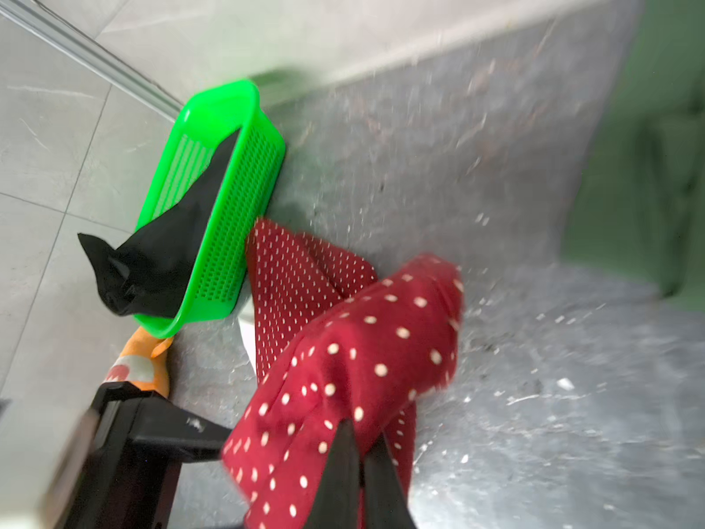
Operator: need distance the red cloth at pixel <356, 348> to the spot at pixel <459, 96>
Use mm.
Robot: about 341 mm
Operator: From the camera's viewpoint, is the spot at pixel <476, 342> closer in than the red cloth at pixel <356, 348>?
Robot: no
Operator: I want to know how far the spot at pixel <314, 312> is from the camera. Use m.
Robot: about 0.335 m
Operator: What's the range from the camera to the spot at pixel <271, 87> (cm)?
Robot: about 55.6 cm
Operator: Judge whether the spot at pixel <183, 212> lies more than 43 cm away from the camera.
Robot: yes
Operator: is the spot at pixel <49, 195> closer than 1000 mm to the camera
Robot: yes
